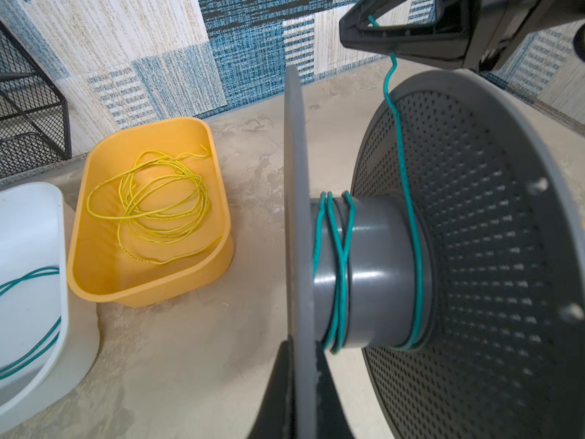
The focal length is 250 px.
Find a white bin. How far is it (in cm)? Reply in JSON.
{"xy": [18, 223], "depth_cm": 32.3}
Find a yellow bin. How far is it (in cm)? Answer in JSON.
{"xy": [107, 276], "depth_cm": 28.8}
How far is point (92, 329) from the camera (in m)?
0.257
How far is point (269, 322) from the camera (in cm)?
28.1
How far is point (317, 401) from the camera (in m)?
0.064
